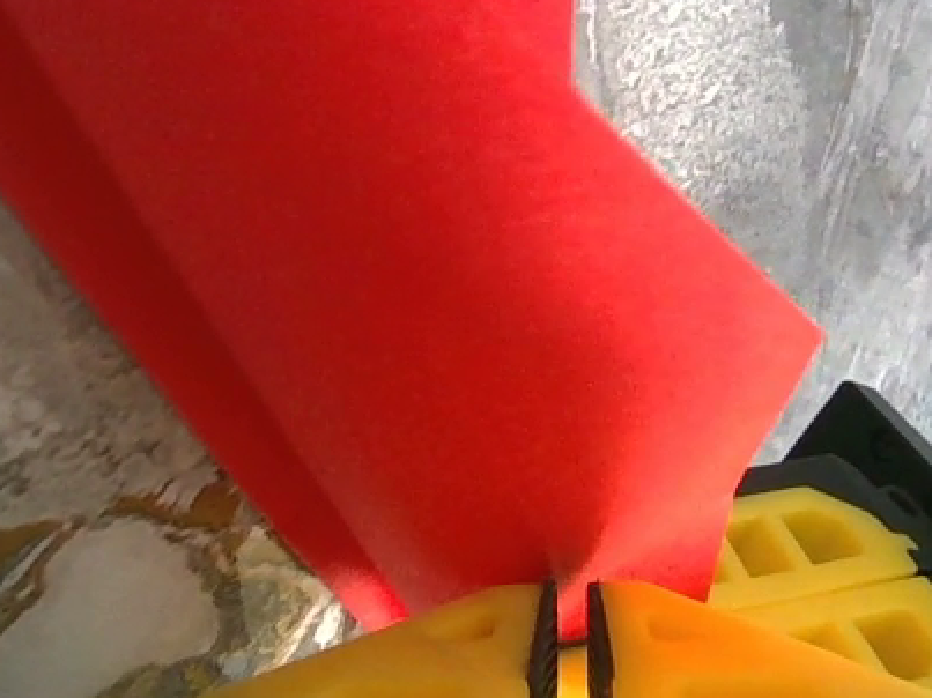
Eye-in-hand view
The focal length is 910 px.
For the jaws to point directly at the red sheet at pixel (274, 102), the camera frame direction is up.
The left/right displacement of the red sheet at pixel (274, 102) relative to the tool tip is 0.021 metres left.
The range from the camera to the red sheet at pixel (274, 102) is 0.063 metres.
